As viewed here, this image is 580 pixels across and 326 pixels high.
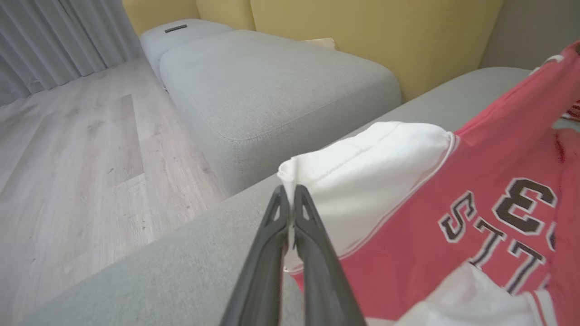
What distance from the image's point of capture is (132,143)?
1.20m

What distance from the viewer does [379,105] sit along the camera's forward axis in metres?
0.61

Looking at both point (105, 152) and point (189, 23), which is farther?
point (189, 23)

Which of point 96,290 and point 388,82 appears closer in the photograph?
point 96,290

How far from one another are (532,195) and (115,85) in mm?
2766

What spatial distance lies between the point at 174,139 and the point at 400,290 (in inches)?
48.38

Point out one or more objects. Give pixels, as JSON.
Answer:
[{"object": "garment", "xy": [408, 217]}]

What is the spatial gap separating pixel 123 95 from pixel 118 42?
1.40 m

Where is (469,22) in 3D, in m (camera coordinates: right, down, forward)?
(0.471, -0.395, 0.550)

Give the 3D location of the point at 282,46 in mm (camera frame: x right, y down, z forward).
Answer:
(-26, -491, 851)

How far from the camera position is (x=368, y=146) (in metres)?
0.15

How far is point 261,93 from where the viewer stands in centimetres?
56.5

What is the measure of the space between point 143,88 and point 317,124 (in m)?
1.94

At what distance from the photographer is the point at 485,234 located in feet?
0.66

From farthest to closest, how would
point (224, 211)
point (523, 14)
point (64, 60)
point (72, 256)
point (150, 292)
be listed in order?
1. point (64, 60)
2. point (72, 256)
3. point (523, 14)
4. point (224, 211)
5. point (150, 292)

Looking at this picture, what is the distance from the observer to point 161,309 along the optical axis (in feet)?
0.69

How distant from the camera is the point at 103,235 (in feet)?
2.50

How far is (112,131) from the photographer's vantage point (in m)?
1.34
